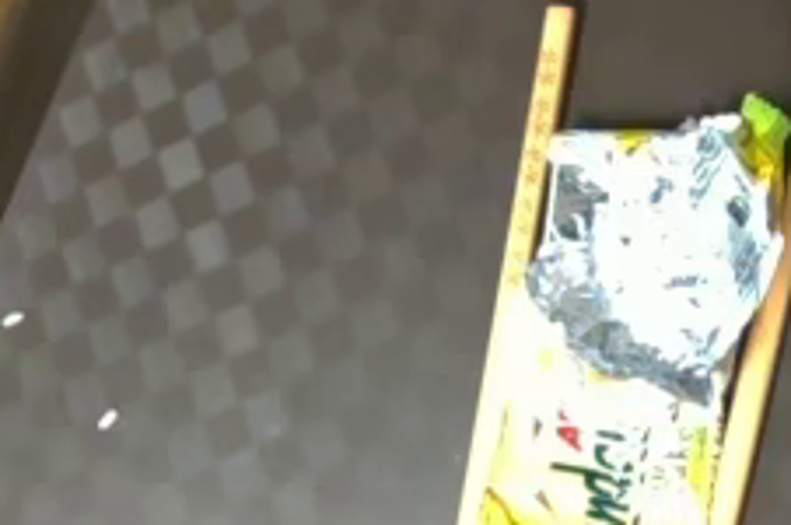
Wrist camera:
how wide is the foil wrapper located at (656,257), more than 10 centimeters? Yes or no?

No

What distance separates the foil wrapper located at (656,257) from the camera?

Maybe 27 centimeters.

